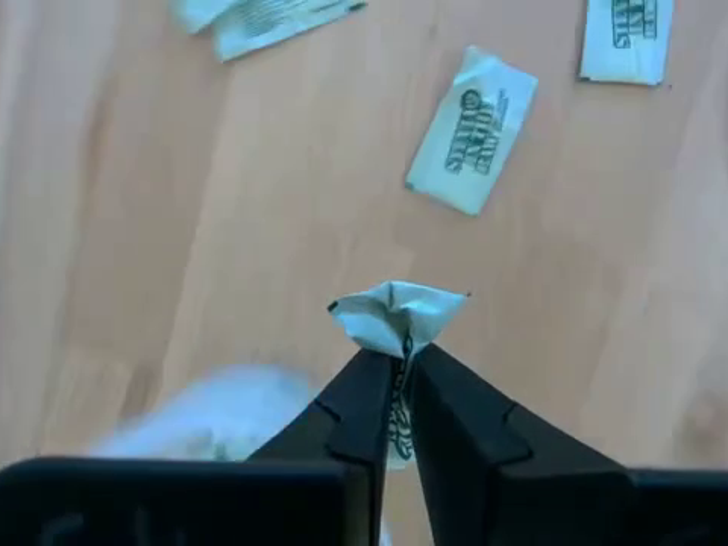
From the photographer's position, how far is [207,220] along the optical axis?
0.671 feet

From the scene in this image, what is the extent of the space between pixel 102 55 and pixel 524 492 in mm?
217

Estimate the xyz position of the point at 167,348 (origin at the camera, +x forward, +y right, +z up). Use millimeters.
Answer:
(211, -87, -33)

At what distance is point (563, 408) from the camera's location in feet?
0.747

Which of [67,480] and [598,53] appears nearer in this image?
[67,480]

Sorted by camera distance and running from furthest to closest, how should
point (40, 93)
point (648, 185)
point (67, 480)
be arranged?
point (648, 185) > point (40, 93) > point (67, 480)

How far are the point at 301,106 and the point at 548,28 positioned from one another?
0.105 m

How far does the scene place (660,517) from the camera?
0.035 meters

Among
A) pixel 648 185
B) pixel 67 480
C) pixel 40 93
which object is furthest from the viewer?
pixel 648 185

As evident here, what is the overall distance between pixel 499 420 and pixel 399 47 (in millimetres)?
172

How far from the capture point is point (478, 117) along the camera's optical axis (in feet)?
0.677

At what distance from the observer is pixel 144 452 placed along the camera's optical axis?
212 millimetres

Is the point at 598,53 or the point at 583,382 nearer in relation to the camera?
the point at 598,53

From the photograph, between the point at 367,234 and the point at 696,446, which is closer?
the point at 367,234

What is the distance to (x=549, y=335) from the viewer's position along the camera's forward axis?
0.729ft

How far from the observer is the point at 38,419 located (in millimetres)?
211

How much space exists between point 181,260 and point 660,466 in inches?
9.42

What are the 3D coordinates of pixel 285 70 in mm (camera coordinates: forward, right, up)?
(198, -32, 82)

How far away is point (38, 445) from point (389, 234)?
0.606ft

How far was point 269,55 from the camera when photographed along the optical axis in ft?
0.646

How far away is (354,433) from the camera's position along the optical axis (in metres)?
0.065

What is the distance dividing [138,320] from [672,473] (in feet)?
0.690

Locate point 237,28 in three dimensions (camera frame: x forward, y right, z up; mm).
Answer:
(194, -51, 98)
